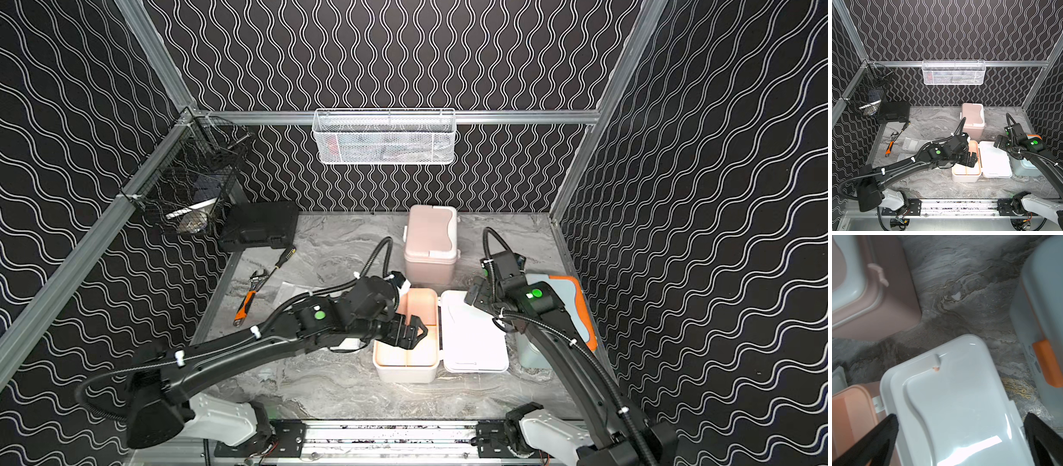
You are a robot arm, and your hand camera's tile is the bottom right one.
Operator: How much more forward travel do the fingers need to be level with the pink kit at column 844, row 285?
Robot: Something like 11.4 cm.
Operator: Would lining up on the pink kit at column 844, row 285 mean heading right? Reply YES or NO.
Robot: NO.
